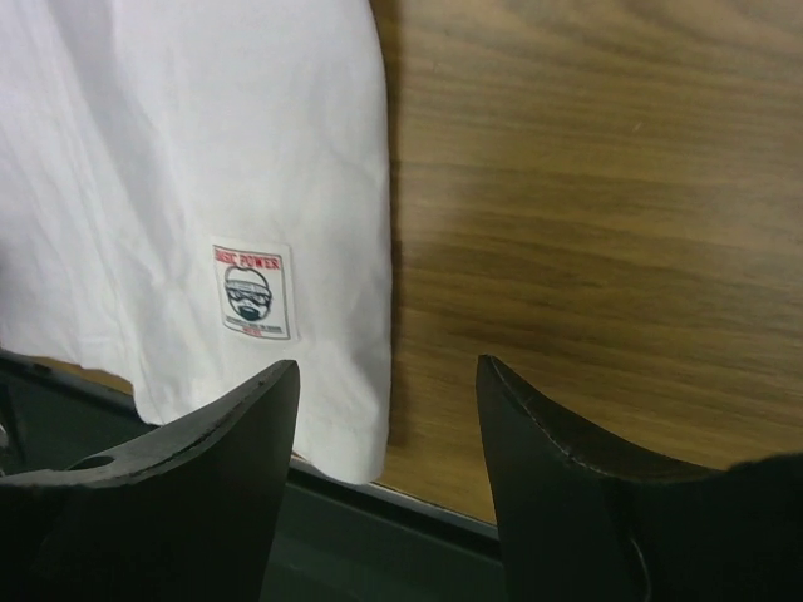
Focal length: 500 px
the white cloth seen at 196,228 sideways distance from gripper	75 millimeters left.
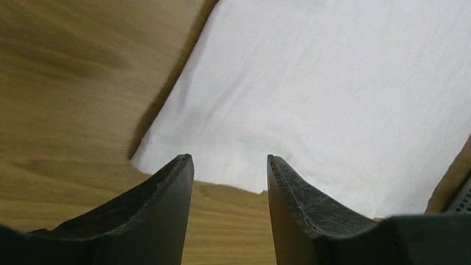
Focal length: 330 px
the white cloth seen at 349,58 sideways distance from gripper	98 millimeters right.
